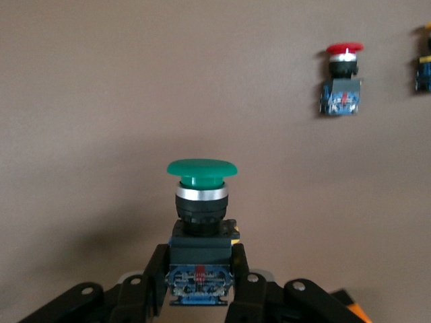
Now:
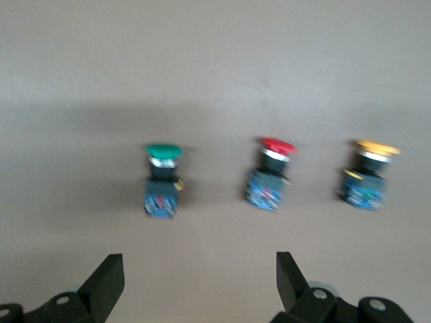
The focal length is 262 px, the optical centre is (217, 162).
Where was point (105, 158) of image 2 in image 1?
[183, 110]
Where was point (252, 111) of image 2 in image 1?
[309, 27]
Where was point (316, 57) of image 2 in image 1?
out of view
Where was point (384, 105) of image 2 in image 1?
out of view
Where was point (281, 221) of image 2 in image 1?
[363, 130]
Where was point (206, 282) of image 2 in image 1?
[303, 211]
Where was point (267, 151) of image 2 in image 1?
[334, 58]
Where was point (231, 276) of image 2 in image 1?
[327, 200]
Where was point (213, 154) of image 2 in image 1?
[281, 80]
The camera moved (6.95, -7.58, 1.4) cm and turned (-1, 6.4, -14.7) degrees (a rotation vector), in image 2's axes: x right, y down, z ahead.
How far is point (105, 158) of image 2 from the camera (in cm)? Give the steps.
Match in image 1: (183, 110)
Lens distortion: small
Corrected for the turn = (183, 110) rotated by (1, -6.4, 14.7) degrees = (168, 93)
Disparity in y = 93 - 158 = -65 px
Pixels from centre = 93 - 162 = -69 px
Depth = (focal length · move down - pixels from centre · move ahead) / disparity = (262 · (-7.58) - (-69) · 1.4) / (-65) = (-1985.96 - (-96.6)) / (-65) = -1889.36 / (-65) = 29.1 cm
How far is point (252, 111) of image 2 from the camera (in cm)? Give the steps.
Match in image 1: (309, 27)
Lens distortion: small
Corrected for the turn = (309, 27) rotated by (1, -6.4, 14.7) degrees = (309, 50)
Disparity in y = 50 - 111 = -61 px
Pixels from centre = 50 - 162 = -112 px
Depth = (focal length · move down - pixels from centre · move ahead) / disparity = (262 · (-7.58) - (-112) · 1.4) / (-61) = (-1985.96 - (-156.8)) / (-61) = -1829.16 / (-61) = 30.0 cm
